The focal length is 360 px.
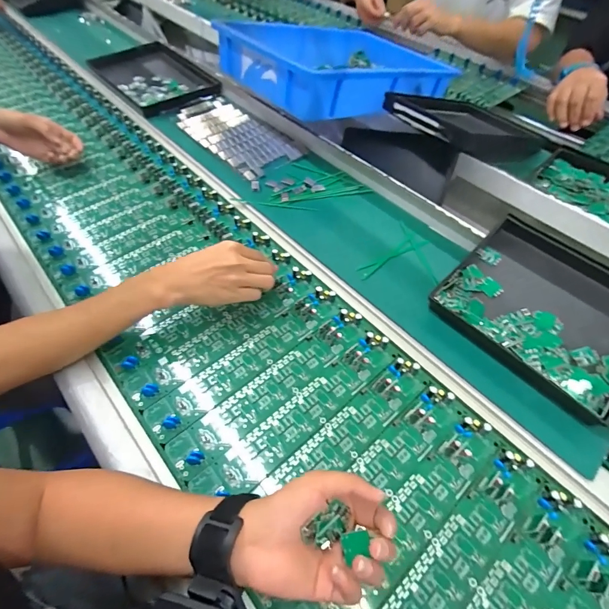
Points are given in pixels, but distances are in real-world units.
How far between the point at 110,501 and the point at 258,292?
0.255 meters

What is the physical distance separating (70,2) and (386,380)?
1.661 meters

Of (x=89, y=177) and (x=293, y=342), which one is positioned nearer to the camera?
(x=293, y=342)

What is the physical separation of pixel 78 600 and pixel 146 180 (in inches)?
23.66

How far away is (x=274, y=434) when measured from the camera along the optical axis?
397 mm

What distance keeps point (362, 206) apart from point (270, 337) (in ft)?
0.969

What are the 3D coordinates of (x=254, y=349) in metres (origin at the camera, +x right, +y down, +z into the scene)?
(-0.063, 0.057, 0.458)

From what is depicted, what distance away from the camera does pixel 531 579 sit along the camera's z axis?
326 mm

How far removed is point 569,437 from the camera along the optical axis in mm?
392

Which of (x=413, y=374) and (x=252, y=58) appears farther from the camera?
(x=252, y=58)

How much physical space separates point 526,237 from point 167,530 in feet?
1.754

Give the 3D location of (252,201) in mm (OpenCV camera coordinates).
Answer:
(-89, -174, 616)

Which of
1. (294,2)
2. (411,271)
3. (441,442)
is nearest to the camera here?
(441,442)

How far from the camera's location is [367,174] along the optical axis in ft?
2.107

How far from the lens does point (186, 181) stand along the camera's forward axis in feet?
2.113

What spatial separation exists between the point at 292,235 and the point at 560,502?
463 mm

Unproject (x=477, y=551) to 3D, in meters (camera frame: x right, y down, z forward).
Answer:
(0.160, 0.229, 0.337)

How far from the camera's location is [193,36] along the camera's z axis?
1.151 metres

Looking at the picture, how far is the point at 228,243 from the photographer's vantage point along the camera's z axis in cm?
43.5

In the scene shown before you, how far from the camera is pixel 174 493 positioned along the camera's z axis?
0.996ft

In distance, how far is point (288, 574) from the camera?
10.13 inches

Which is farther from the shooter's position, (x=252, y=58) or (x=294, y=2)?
(x=294, y=2)

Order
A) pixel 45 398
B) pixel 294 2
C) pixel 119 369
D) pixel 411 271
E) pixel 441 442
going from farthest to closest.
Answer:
1. pixel 294 2
2. pixel 45 398
3. pixel 411 271
4. pixel 119 369
5. pixel 441 442
